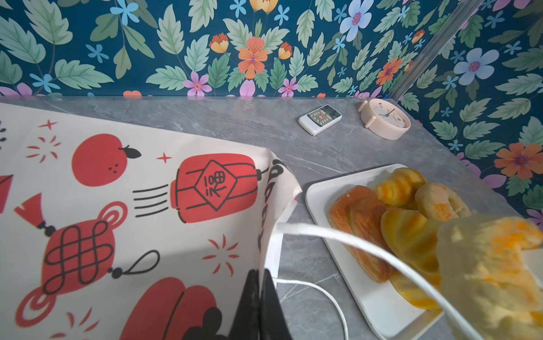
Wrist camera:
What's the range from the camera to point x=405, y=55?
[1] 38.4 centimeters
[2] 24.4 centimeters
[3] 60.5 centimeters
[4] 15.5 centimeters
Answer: 3
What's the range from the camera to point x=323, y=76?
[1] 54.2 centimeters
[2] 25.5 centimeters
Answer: 1
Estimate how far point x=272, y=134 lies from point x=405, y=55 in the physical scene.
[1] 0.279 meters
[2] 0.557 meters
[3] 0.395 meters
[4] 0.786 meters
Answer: 2
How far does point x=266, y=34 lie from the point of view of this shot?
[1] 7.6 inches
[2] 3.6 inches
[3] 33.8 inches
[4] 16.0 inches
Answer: 4
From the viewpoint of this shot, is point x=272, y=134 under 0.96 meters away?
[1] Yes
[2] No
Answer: 1
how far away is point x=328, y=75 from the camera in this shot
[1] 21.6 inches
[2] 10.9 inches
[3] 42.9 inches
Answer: 1
